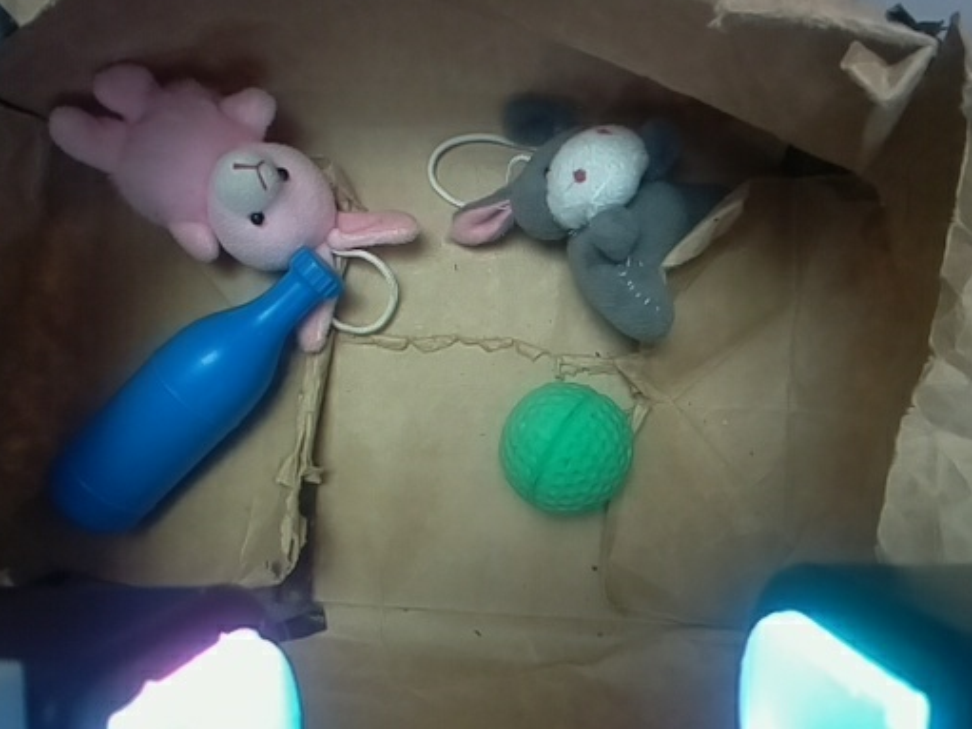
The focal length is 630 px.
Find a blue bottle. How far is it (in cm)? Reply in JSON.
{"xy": [96, 471], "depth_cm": 17.7}
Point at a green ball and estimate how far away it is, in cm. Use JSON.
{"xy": [565, 442], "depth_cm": 17.5}
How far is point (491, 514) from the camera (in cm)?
20.4
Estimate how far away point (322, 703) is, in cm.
20.2
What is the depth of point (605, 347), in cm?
20.4
